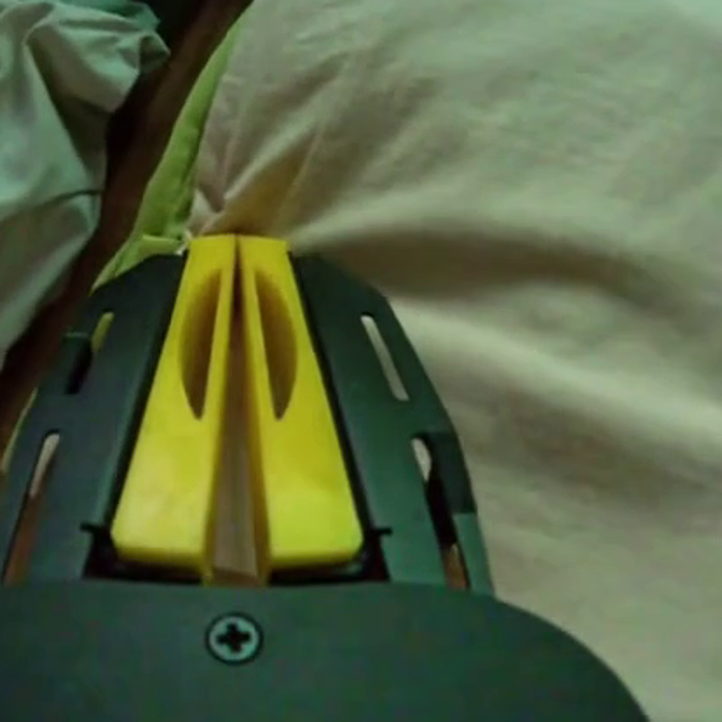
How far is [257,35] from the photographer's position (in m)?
0.186

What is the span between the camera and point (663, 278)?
0.592ft

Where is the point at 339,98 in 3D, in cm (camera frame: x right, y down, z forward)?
(-0.5, -10.4, 18.0)

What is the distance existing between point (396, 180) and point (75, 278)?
0.730ft

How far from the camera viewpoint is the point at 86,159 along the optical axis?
26.3cm

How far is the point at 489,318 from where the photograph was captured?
0.573 feet

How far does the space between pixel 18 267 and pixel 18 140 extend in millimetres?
77

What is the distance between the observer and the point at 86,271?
0.919 ft

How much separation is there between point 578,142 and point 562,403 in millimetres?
104

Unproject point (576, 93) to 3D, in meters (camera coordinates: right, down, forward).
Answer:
(0.101, -0.110, 0.190)

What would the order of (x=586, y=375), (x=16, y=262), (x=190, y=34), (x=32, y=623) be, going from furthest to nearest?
(x=190, y=34) → (x=16, y=262) → (x=586, y=375) → (x=32, y=623)

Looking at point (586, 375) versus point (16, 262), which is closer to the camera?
point (586, 375)

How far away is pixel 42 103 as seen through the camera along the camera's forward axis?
8.78 inches

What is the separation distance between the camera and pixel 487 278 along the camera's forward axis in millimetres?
177

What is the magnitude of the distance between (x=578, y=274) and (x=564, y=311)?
0.051 feet

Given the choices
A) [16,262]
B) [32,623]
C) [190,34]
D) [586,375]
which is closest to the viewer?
[32,623]

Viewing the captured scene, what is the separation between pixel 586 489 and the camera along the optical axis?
0.170m

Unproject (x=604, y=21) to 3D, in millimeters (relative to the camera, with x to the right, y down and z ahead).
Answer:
(134, -159, 200)

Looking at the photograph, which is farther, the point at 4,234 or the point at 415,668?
the point at 4,234

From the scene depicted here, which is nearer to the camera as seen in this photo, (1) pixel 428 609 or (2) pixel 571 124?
(1) pixel 428 609

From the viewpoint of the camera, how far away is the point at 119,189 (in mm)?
297

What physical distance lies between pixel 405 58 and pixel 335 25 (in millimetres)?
37

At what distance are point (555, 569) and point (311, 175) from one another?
0.168 m
